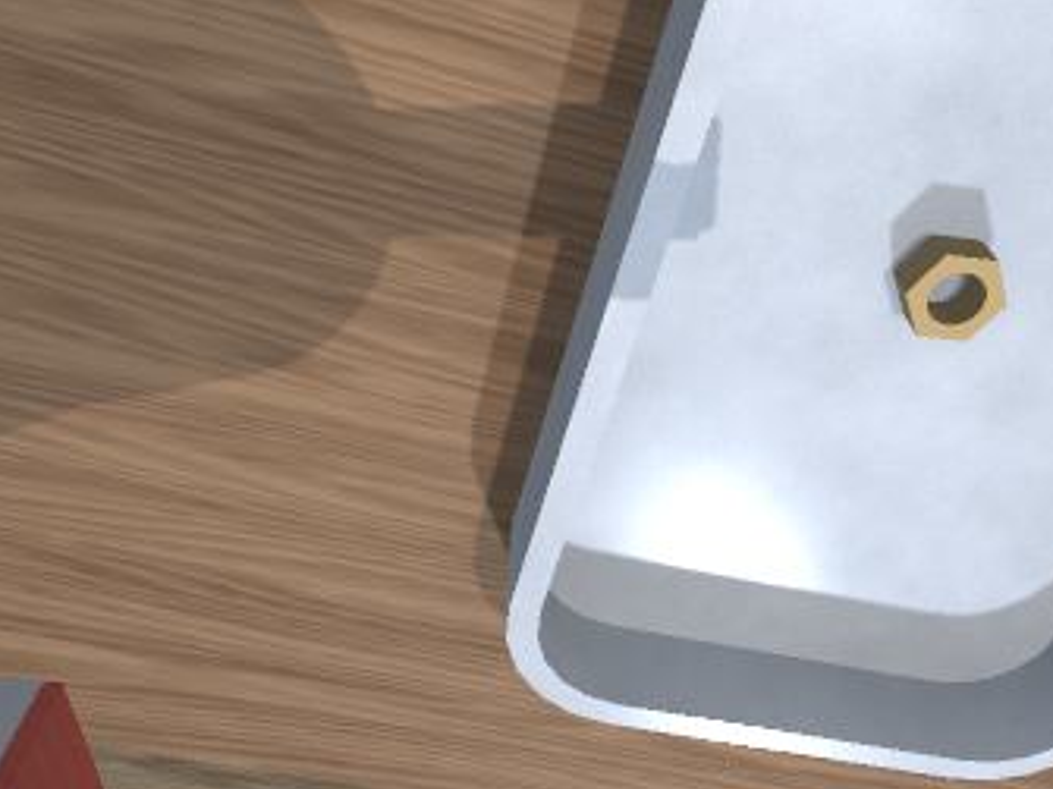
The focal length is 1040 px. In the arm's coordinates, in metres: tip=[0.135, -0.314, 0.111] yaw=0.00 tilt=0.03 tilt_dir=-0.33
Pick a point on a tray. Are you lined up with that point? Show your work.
Tray: at (1038, 111)
Going straight down, the gripper lands at: (562, 172)
Gap right in the image ≈ 0.094 m
Gap up in the image ≈ 0.012 m
Image right, in the arm's axes = (cos(yaw), sin(yaw)) = (cos(0.00), sin(0.00)) = (1.000, 0.000)
Image up, in the arm's axes = (-sin(yaw), cos(yaw)) = (0.000, 1.000)
Move = gap right × image right + gap up × image up = 0.094 × (1.000, 0.000) + 0.012 × (0.000, 1.000) = (0.094, 0.012) m
New position = tip + move = (0.135, -0.314) + (0.094, 0.012) = (0.229, -0.302) m
Length of the move = √(0.094² + 0.012²) = 0.095 m
Lined up (within 0.02 m)? 0.095 ≥ 0.02, so no
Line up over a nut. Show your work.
Nut: at (960, 306)
Going straight down, the gripper lands at: (562, 172)
Gap right in the image ≈ 0.085 m
Gap up in the image ≈ -0.029 m
Image right, in the arm's axes = (cos(yaw), sin(yaw)) = (cos(0.00), sin(0.00)) = (1.000, 0.000)
Image up, in the arm's axes = (-sin(yaw), cos(yaw)) = (0.000, 1.000)
Move = gap right × image right + gap up × image up = 0.085 × (1.000, 0.000) + (-0.029) × (0.000, 1.000) = (0.085, -0.029) m
New position = tip + move = (0.135, -0.314) + (0.085, -0.029) = (0.220, -0.343) m
Length of the move = √(0.085² + (-0.029)²) = 0.090 m
Lined up before moving (within 0.02 m)? 0.090 ≥ 0.02, so no
